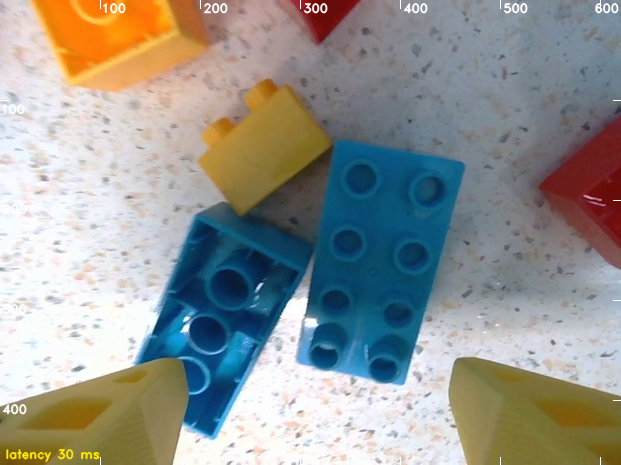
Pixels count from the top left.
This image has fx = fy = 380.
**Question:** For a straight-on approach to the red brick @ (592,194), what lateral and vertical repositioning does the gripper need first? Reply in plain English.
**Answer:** For a straight-on approach to the red brick @ (592,194), shift the end effector 2.6 inches right and 1.6 inches up.

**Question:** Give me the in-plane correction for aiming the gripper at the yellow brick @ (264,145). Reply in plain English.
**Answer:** In its own frame, the gripper should go toward the yellow brick @ (264,145) by 0.5 inches left and 2.0 inches up.

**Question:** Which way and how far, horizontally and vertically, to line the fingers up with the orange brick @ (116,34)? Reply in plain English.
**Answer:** Lining the jaws up with the orange brick @ (116,34) requires a translation of 2.0 inches left and 3.0 inches up.

